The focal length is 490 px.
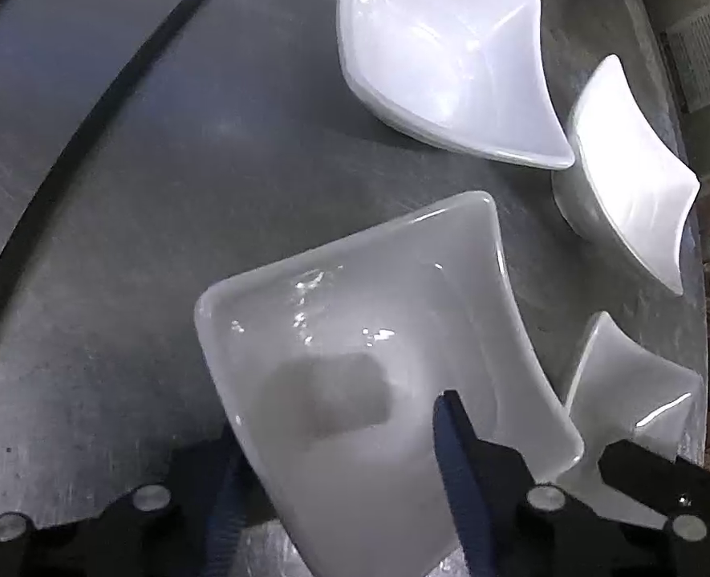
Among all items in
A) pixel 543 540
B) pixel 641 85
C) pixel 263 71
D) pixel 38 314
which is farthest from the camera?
pixel 641 85

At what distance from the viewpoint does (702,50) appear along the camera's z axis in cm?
32.8

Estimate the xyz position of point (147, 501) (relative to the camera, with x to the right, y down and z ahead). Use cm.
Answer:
(-3.7, 3.8, 7.6)

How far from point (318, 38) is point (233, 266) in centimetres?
9.1

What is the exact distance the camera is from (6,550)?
0.058 m

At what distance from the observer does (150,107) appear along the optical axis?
0.420 ft

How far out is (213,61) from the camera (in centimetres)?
14.0

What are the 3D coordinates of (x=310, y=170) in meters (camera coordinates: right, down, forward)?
(-0.014, -0.036, 0.149)

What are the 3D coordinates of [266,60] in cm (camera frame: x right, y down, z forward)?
(-2.9, -7.5, 14.9)

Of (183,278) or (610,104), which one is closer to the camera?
(183,278)

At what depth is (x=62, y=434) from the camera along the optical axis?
0.335 ft

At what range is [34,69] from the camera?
113 millimetres

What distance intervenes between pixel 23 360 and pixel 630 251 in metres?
0.210

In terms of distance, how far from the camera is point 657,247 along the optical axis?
0.645 ft

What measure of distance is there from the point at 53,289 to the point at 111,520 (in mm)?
65

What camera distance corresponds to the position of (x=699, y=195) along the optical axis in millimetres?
342

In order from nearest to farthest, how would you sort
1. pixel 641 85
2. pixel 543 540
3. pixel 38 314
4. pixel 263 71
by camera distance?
pixel 543 540 < pixel 38 314 < pixel 263 71 < pixel 641 85

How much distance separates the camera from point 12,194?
0.348 feet

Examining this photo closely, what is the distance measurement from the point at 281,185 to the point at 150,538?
10.4 centimetres

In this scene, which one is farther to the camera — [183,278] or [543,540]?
[183,278]

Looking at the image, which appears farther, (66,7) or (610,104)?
(610,104)

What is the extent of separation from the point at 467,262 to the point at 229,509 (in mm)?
87
